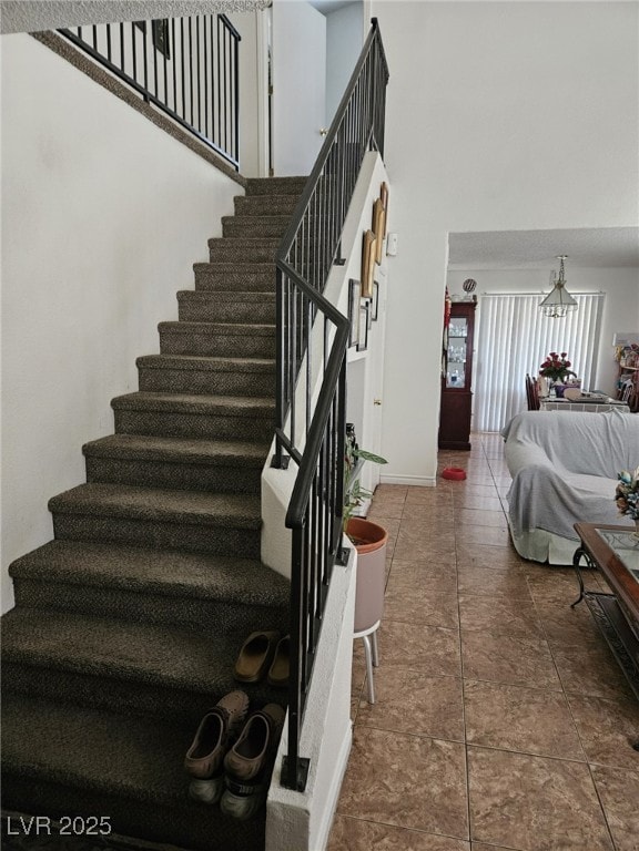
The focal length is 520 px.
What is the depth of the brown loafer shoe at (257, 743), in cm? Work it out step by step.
Edges: (279, 705), (236, 779)
Actual span across the view ≈ 24.9 cm
Apparent span = √((279 - 236)² + (779 - 705)²) = 86 px
Distance from the camera = focal length · actual span / apparent span = 520 · 24.9 / 86 = 150.6 cm
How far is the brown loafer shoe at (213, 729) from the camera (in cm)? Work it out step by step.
Edges: (237, 689), (193, 779)
Actual span across the view ≈ 30.1 cm
Apparent span = √((237 - 193)² + (779 - 689)²) = 100 px
Distance from the camera = focal length · actual span / apparent span = 520 · 30.1 / 100 = 156.5 cm
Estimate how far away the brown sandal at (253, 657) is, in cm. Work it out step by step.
Edges: (264, 631), (245, 684)
Actual span across the view ≈ 19.4 cm
Apparent span = √((264 - 245)² + (684 - 631)²) = 56 px
Distance from the camera = focal length · actual span / apparent span = 520 · 19.4 / 56 = 180.1 cm
